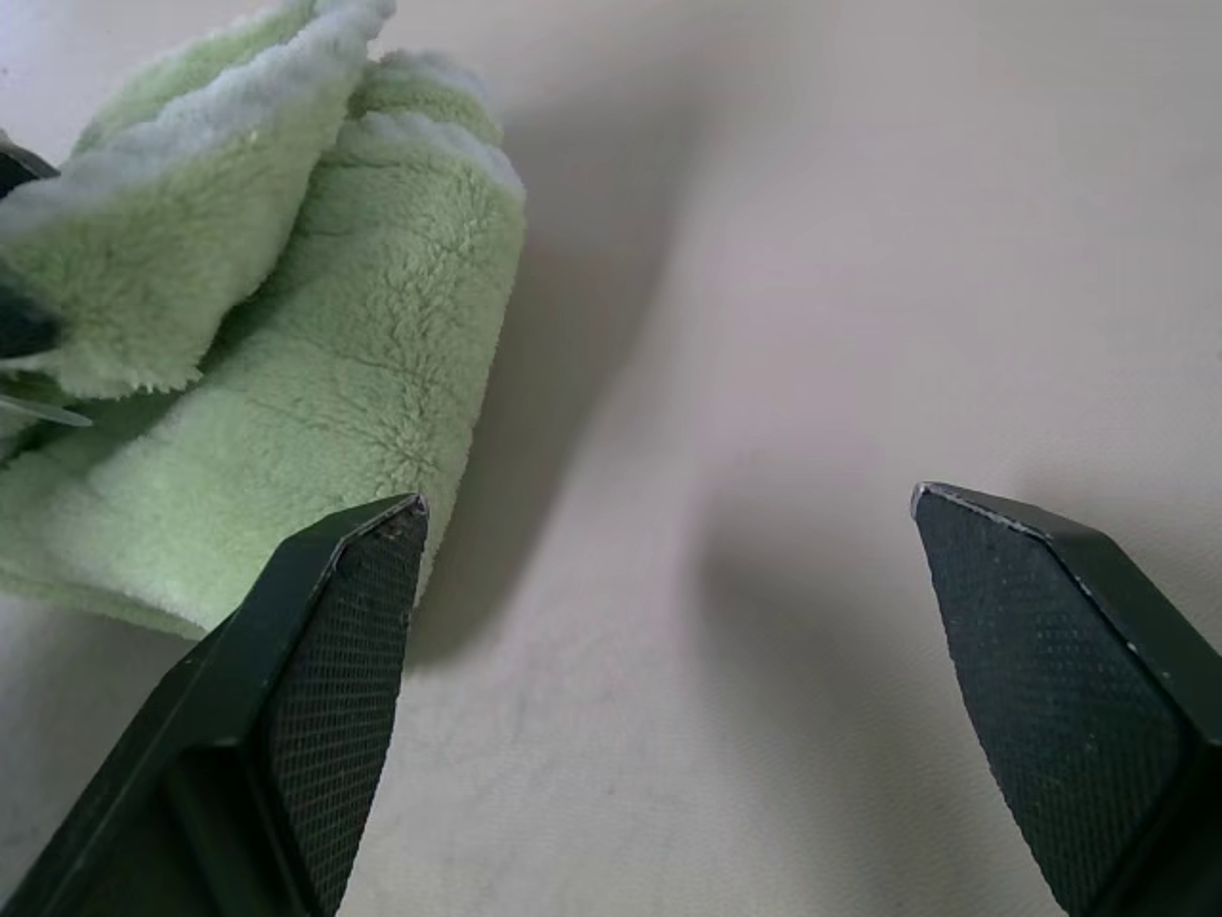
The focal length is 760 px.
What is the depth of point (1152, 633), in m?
0.063
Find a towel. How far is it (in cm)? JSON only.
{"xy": [273, 247], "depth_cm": 12.2}
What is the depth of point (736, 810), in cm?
11.1
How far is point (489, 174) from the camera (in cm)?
13.7
